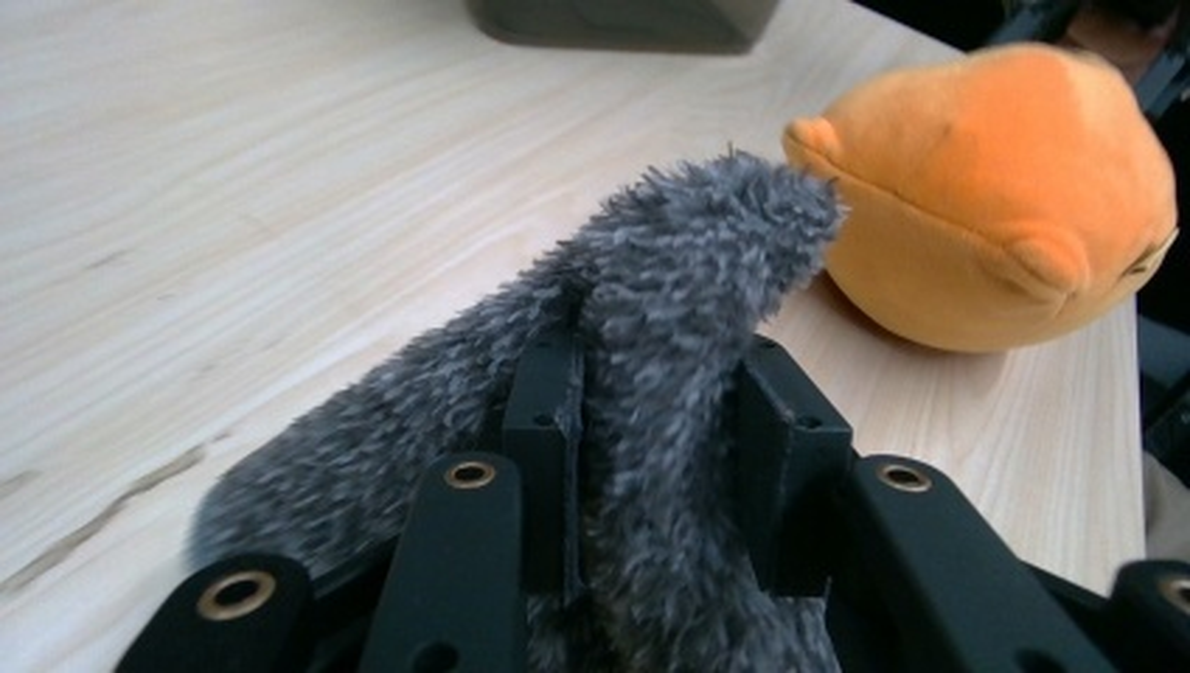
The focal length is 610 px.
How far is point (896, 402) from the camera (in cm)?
23.6
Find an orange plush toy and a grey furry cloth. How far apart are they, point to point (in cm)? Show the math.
Orange plush toy: at (989, 152), depth ≈ 19.2 cm
Grey furry cloth: at (680, 264), depth ≈ 9.7 cm
Gap in the image plane ≈ 12.1 cm
Depth gap = 19.2 − 9.7 = 9.5 cm
Total distance = √(gap in the image plane² + depth gap²) = √(12.1² + 9.5²) = 15.4 cm
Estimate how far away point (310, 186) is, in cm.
24.3
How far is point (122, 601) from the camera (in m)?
0.142
